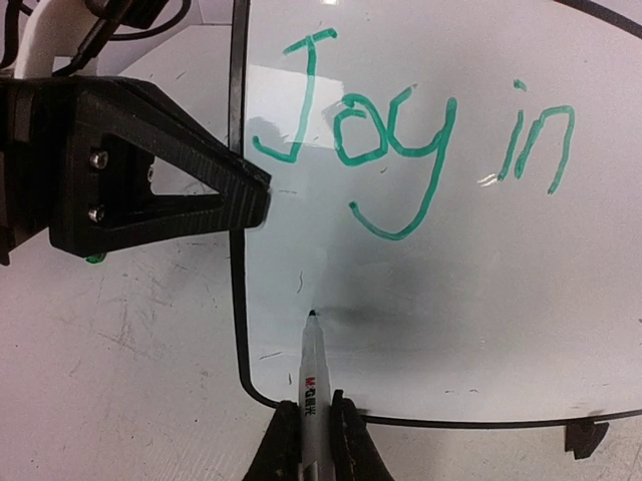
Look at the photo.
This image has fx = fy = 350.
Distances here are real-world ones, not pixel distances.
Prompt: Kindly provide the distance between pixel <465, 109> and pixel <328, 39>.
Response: 52 millimeters

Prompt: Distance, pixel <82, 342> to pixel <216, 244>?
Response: 138 millimeters

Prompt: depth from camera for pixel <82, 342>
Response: 225 millimeters

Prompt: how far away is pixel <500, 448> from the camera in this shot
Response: 172 millimeters

